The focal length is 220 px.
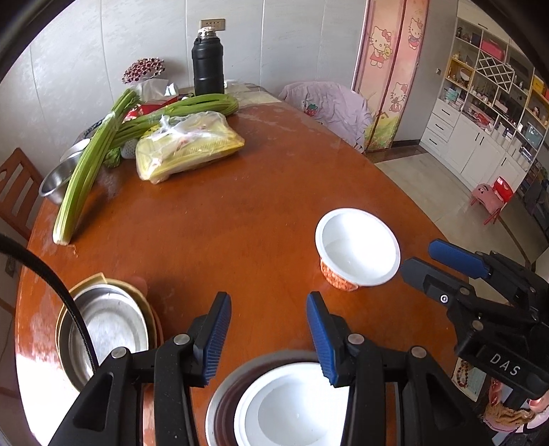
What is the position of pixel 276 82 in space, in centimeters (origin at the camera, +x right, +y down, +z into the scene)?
(1.6, -82.6, 109.1)

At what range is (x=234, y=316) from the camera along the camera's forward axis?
224 millimetres

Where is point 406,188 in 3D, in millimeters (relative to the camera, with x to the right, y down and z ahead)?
(1205, -337, 1715)

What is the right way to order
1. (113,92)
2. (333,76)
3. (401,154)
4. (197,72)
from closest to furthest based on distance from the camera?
(197,72)
(113,92)
(333,76)
(401,154)

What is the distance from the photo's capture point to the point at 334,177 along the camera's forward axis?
1.327 feet

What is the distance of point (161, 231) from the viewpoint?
0.974 feet

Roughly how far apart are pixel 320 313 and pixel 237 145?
37.8 cm

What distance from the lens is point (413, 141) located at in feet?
7.690

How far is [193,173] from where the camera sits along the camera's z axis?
1.283ft

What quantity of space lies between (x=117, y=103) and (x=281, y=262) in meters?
0.522

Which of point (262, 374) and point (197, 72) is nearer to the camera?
point (262, 374)

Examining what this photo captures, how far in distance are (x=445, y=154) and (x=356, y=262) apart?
117.92 inches

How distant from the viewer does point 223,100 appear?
0.544 metres

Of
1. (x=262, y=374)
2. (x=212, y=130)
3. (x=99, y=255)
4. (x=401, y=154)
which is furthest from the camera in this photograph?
(x=401, y=154)

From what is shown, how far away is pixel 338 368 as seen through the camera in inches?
2.47

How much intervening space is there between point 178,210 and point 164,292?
0.141 meters

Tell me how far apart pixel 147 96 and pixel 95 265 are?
48.6 cm

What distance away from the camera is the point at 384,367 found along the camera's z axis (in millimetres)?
59

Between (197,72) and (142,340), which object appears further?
(197,72)

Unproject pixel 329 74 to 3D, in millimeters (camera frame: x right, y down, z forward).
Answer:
(365, -1005, 1183)

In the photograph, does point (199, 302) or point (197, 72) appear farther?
point (197, 72)

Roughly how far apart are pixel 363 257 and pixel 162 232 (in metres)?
0.291

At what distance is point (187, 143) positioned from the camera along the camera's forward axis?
36.9cm
